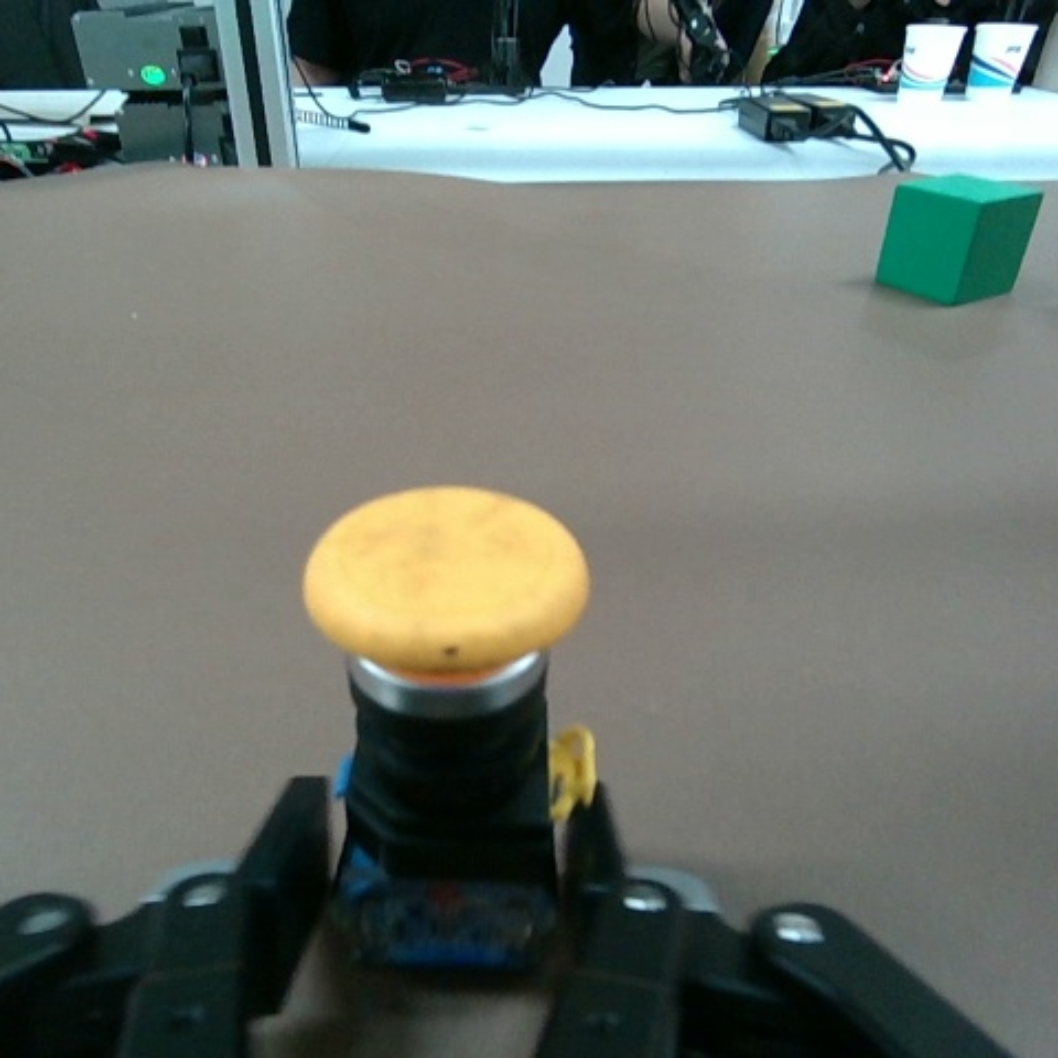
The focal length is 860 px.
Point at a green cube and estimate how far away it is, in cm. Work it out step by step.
Position in the image: (959, 230)
Endpoints: (890, 222), (1023, 254)
Size in the image = √((1023 - 890)² + (254 - 222)²) = 137 px
Actual size ≈ 6.6 cm
Depth = focal length · actual size / size in the image = 860 · 6.6 / 137 = 41.4 cm
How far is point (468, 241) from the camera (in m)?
0.518
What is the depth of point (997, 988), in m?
0.141
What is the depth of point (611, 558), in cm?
24.3
